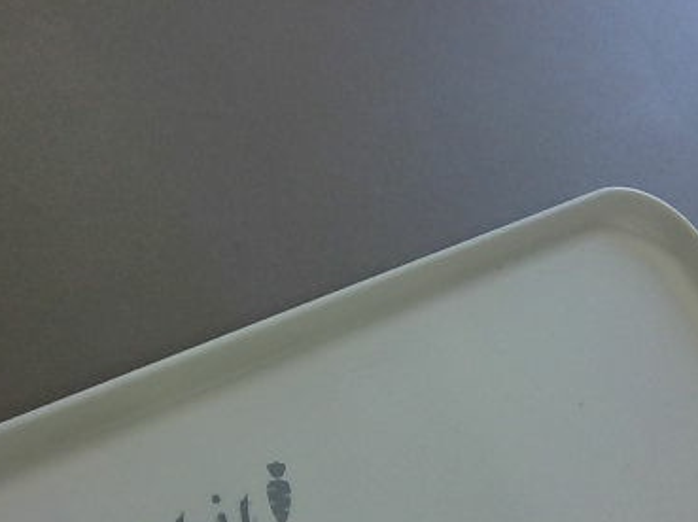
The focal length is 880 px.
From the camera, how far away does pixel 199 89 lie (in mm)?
305

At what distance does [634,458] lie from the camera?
297mm

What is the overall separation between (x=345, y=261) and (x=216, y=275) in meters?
0.045

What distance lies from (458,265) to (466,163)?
0.051 meters

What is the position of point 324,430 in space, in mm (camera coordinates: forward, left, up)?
(261, 7, -50)

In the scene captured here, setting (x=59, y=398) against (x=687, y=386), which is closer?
(x=59, y=398)

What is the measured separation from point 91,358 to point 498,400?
13.0 centimetres

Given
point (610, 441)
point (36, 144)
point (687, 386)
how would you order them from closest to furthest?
point (36, 144) < point (610, 441) < point (687, 386)

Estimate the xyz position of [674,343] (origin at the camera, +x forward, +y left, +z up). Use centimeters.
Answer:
(32.8, -11.9, -3.0)

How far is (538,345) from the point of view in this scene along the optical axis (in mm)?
304

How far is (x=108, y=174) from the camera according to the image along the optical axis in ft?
0.907

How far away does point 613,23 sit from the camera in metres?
0.406

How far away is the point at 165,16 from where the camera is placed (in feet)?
1.032

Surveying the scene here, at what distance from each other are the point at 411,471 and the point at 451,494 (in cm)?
1.4

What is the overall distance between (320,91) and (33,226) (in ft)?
0.388

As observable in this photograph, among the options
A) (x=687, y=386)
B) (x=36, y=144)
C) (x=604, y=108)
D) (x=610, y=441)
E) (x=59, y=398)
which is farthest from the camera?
(x=604, y=108)

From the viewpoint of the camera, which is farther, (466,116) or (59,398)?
(466,116)

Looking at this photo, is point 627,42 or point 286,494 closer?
point 286,494

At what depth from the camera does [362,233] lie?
0.989 feet

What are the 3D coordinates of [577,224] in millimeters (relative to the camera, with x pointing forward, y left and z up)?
(331, -85, 14)

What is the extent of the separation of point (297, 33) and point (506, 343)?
140mm

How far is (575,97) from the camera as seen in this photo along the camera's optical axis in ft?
1.227

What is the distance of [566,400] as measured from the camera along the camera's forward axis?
0.977ft
